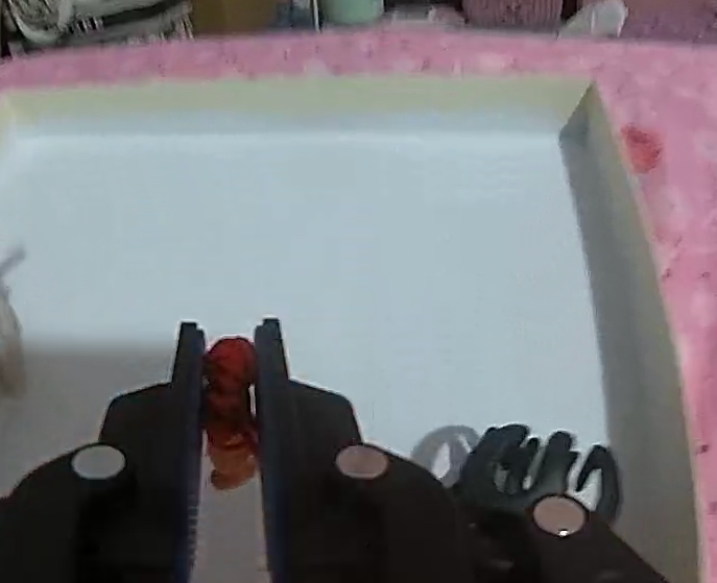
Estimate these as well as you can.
1. the depth at the spot at pixel column 260, row 17?
A: 2191 millimetres
B: 1039 millimetres
B: 1039 millimetres
2. Is the spot at pixel column 42, row 192 more than 400 millimetres from where the picture was taken?
A: Yes
B: No
B: No
3. Say whether the spot at pixel column 163, row 68 sits closer to the lens than the spot at pixel column 441, row 460 does.
A: Yes
B: No
B: No
